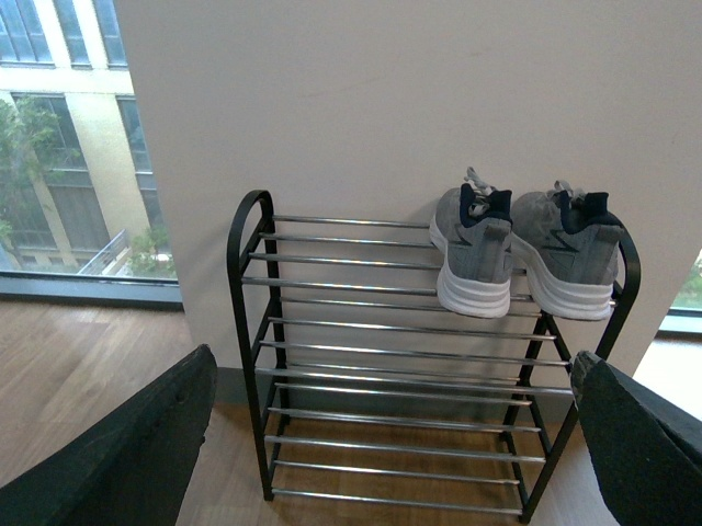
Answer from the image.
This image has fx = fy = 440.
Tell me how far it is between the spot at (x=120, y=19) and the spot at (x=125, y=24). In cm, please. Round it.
Roughly 1 centimetre
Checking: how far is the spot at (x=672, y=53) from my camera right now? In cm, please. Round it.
Roughly 53 centimetres
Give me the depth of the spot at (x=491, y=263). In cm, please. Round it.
Roughly 45 centimetres
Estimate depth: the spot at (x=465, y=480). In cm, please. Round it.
Roughly 81 centimetres
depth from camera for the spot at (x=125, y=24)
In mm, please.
Roughly 564 millimetres
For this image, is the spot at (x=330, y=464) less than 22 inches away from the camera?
No
